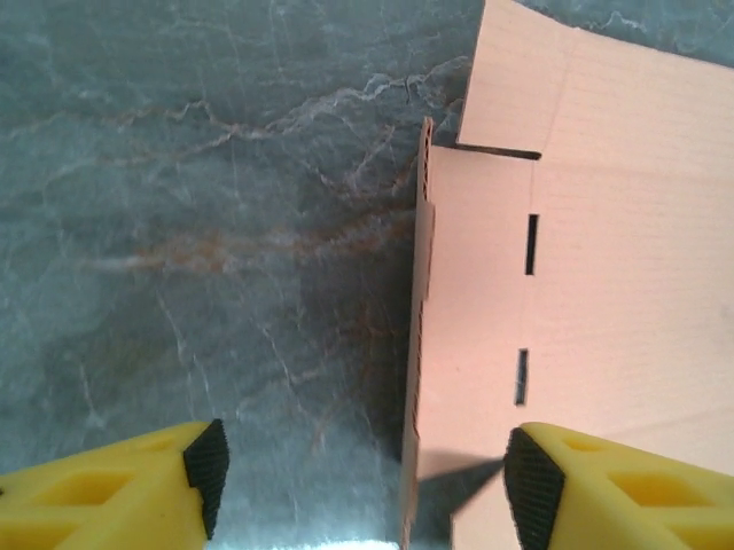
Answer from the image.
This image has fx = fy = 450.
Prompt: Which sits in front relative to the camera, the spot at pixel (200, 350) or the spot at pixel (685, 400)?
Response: spot at pixel (200, 350)

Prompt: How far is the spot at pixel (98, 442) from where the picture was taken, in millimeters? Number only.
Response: 106

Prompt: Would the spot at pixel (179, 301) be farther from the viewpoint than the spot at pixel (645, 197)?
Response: No

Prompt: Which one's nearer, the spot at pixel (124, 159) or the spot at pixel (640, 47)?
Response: spot at pixel (124, 159)

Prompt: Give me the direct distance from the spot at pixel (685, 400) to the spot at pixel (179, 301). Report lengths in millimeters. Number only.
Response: 210

